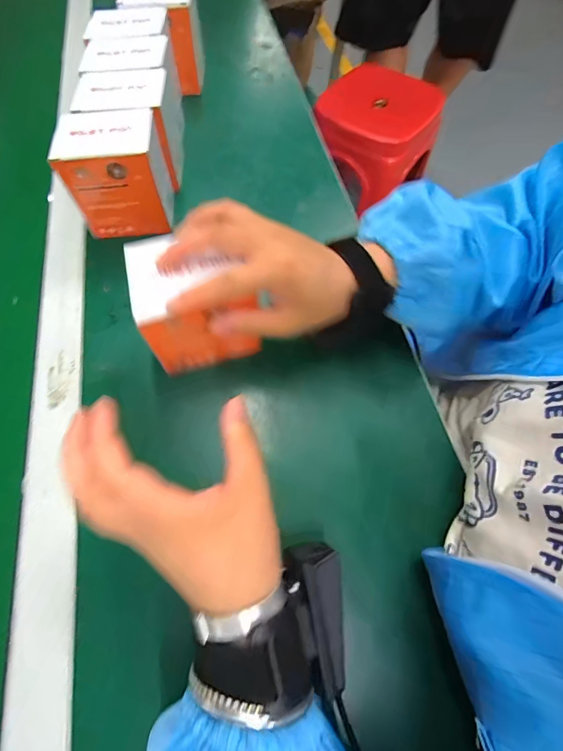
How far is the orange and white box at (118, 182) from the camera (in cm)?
36.9
